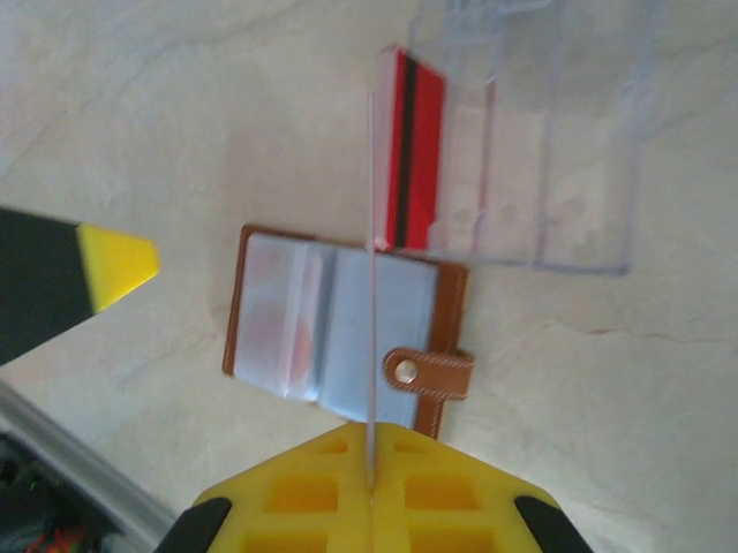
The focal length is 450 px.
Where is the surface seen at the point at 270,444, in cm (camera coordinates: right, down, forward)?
(-6.3, 11.2, 30.4)

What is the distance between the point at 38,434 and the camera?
445 millimetres

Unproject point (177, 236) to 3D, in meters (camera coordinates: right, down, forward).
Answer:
(-0.140, -0.031, 0.340)

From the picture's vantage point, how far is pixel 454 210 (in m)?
0.238

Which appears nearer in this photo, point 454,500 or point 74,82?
point 454,500

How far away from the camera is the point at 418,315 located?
234 mm

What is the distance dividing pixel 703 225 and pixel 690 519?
0.415 feet

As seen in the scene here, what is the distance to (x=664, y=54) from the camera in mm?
192

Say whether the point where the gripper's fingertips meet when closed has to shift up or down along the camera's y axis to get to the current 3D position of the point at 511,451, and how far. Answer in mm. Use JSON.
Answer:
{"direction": "down", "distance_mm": 53}

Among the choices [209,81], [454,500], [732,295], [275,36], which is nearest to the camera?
[454,500]

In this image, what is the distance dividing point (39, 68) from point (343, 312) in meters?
0.398

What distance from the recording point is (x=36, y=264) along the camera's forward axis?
6.37 inches

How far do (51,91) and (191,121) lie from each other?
0.193m

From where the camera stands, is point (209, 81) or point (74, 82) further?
point (74, 82)

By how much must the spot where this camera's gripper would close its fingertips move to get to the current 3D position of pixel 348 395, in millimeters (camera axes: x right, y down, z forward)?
(-10, 31, 163)

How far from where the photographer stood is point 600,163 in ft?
0.672

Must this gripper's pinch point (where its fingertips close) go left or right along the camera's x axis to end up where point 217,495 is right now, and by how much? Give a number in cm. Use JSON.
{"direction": "left", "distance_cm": 2.3}

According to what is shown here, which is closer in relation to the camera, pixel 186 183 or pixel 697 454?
pixel 697 454

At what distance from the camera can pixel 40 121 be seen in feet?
1.389

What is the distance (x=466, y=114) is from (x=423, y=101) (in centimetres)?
3.3

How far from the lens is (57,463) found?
1.404 ft

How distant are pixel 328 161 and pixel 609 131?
0.150 metres

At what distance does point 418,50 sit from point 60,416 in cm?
44.7

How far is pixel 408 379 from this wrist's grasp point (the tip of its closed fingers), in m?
0.123

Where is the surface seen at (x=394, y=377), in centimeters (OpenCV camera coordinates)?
(1.5, 4.7, 21.5)

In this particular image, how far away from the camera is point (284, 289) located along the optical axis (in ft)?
0.886

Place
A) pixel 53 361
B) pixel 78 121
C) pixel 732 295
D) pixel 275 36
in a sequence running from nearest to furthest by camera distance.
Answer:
1. pixel 732 295
2. pixel 275 36
3. pixel 78 121
4. pixel 53 361
